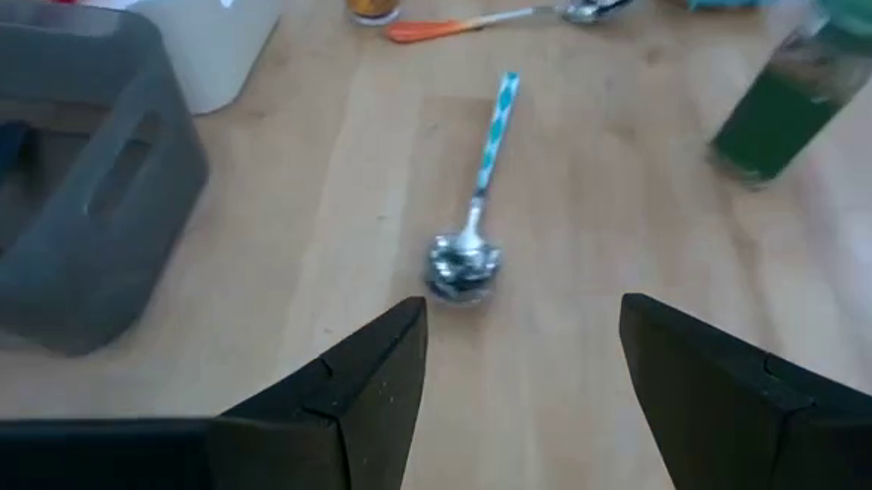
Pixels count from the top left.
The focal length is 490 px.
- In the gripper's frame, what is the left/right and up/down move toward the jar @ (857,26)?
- 6.2in to the right, 2.6in up
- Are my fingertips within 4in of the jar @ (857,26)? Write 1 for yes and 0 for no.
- 0
